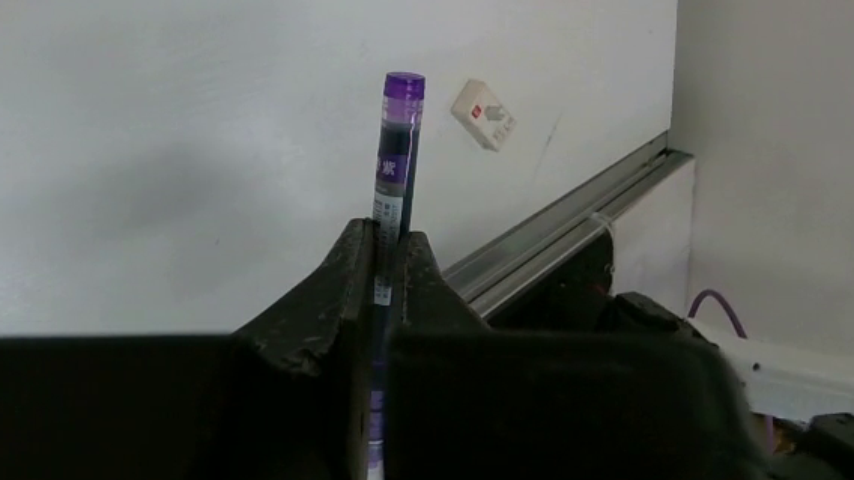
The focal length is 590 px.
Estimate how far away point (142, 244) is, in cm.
31.3
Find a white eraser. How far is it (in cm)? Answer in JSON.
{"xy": [480, 112], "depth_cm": 44.5}
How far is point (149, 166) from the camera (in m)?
0.31
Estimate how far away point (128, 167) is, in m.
0.30
